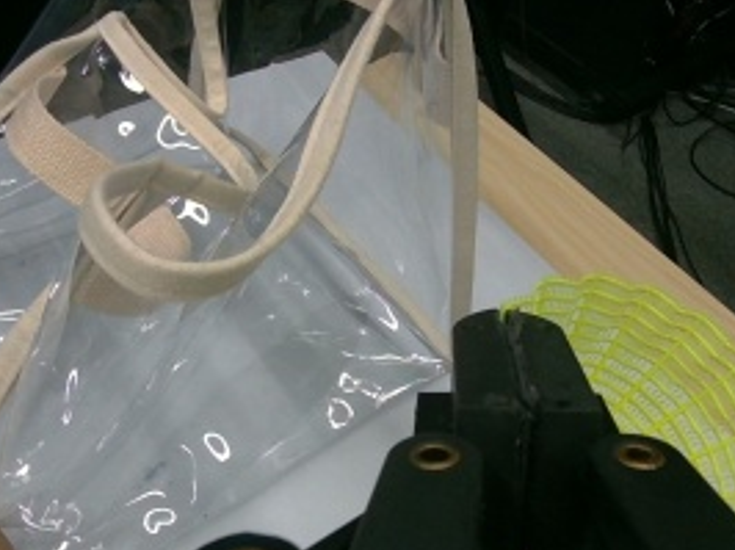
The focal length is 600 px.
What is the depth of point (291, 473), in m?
0.286
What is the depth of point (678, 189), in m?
1.461
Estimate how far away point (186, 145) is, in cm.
26.3
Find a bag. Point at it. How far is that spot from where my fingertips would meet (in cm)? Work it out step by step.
Where the fingertips would meet: at (499, 360), depth ≈ 11.2 cm
Bag: at (161, 197), depth ≈ 19.3 cm
Ahead = object depth - fingertip depth = 19.3 - 11.2 = 8.1 cm
Right of the fingertips ≈ -10.3 cm
Down from the fingertips ≈ -4.8 cm
Straight-line distance = √(ahead² + right² + down²) = √(8.1² + (-10.3)² + (-4.8)²) = 14.0 cm
